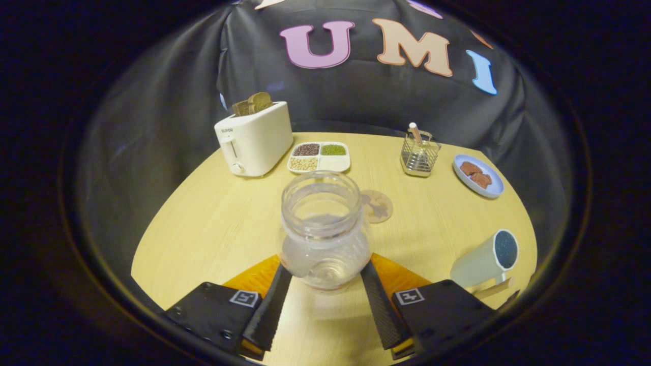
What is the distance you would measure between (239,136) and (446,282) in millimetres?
370

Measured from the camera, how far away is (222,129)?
26.5 cm

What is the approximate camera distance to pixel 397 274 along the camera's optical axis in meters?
0.095

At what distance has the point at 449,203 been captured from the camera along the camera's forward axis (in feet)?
0.990

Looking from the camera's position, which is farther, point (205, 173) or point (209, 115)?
point (209, 115)

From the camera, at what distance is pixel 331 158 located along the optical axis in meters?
0.382

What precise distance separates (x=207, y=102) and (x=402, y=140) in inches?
30.99

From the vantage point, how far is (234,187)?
33.5cm

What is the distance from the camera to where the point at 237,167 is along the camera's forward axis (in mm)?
326

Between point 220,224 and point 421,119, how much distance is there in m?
0.791

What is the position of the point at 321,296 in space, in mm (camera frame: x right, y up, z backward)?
(-10, -153, -168)

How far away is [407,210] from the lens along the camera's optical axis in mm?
290

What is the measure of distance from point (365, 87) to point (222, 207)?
0.640m

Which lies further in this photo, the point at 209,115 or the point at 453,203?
the point at 209,115

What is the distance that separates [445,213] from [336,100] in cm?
57.6

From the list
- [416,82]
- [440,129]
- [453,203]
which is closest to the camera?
[453,203]

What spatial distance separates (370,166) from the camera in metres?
0.390

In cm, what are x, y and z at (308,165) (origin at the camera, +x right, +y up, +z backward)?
(-4.7, 6.0, -36.9)

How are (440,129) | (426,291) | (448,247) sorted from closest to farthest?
(426,291), (448,247), (440,129)

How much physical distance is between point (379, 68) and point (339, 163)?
19.04 inches

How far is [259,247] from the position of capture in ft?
0.730

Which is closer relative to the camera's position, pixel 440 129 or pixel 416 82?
pixel 416 82

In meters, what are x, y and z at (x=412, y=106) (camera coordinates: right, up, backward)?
(0.335, 0.388, -0.541)
